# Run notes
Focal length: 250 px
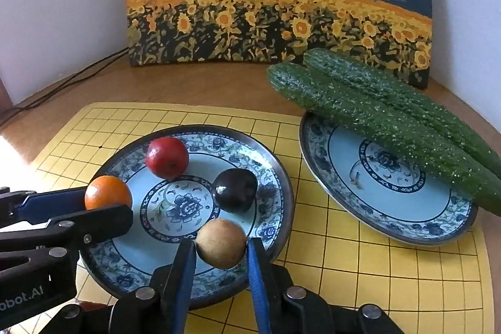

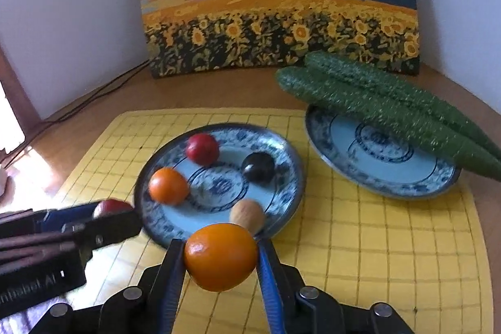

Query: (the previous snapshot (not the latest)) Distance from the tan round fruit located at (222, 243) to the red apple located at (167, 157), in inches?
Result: 3
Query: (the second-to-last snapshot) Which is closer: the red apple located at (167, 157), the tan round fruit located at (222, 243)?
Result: tan round fruit
